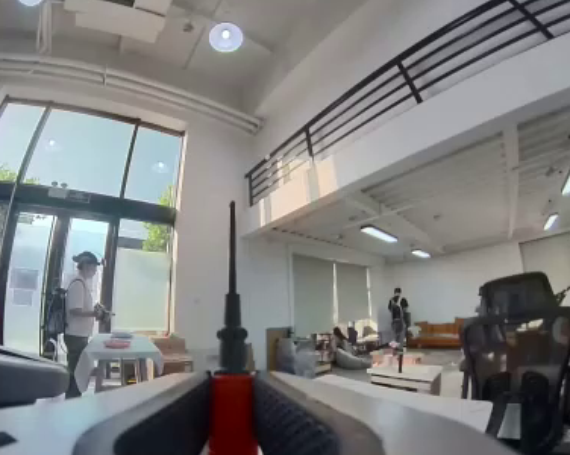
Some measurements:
Point to a red handle, then give the depth in m. (231, 434), 0.08 meters
Which has more distance from the camera: point (379, 62) or point (361, 308)? Point (361, 308).
